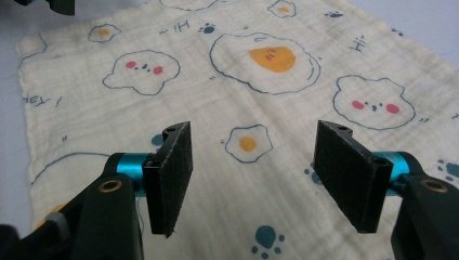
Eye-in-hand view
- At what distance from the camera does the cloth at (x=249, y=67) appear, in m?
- Maybe 0.189 metres.
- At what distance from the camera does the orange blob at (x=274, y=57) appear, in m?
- Maybe 0.195 metres.
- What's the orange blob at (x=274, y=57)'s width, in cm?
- I'd say 3.5 centimetres.
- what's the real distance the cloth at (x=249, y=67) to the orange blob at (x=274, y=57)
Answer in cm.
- Straight line: 2.4 centimetres.
